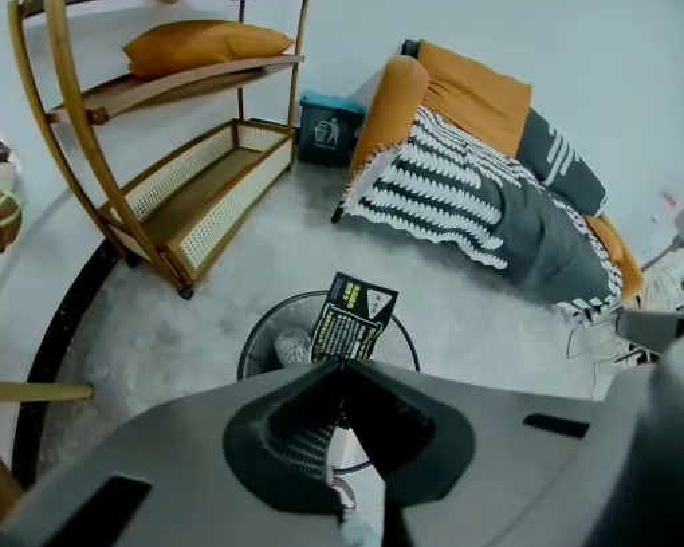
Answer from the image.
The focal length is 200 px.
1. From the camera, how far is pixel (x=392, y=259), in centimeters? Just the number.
70.1
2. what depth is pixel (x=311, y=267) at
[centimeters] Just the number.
60.5
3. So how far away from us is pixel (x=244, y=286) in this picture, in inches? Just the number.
20.5
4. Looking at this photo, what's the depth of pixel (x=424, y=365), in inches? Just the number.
21.0
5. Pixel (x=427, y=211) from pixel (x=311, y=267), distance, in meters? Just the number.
0.362
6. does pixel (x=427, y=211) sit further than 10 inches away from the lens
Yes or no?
Yes.
